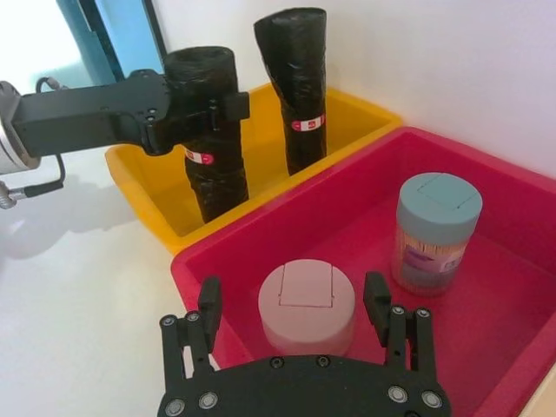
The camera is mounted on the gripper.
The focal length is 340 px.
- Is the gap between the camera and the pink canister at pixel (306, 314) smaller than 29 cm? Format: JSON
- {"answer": true}
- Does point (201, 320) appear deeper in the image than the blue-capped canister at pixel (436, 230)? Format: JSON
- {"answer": false}
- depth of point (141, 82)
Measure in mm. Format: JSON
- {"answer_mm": 249}
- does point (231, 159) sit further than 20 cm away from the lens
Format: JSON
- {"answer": true}
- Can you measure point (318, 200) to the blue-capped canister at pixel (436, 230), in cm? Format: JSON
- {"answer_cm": 9.6}
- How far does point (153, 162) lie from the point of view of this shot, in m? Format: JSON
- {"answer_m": 0.364}
